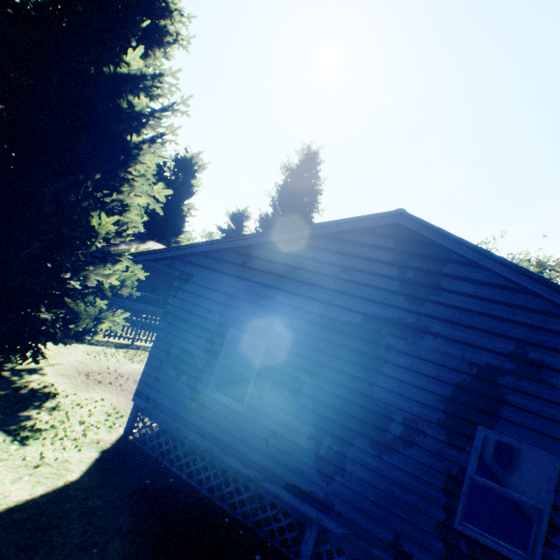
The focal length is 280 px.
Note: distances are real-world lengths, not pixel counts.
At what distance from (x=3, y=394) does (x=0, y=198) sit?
5150mm

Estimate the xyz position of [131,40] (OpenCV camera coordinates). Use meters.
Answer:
(-4.01, -6.47, 7.57)

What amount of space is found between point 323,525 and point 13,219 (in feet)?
33.9

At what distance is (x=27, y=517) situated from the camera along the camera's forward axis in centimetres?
434

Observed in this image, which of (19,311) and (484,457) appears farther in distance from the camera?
(484,457)

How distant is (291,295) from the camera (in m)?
6.21

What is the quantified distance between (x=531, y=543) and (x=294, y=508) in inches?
143

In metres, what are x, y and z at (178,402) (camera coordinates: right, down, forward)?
(-2.42, 2.94, 6.70)

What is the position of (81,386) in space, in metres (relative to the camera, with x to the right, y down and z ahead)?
(-6.31, 3.38, 8.91)

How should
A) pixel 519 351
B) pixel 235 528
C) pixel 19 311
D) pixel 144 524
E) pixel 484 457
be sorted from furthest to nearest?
pixel 484 457, pixel 19 311, pixel 235 528, pixel 144 524, pixel 519 351

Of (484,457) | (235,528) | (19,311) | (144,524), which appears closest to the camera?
(144,524)

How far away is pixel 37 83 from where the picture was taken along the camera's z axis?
295 inches

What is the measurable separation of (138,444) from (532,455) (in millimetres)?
11261

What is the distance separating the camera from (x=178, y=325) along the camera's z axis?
23.6 ft

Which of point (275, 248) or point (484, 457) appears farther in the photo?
point (484, 457)

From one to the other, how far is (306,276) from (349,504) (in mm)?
4281

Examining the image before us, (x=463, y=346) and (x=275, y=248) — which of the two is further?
(x=275, y=248)

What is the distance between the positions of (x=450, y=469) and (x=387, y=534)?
4.97 ft

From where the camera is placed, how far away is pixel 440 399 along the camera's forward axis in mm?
4777

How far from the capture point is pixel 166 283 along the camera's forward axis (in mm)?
24875

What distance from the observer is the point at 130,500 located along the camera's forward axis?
5277 mm

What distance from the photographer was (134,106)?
812 cm

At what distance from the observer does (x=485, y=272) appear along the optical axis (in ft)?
16.2
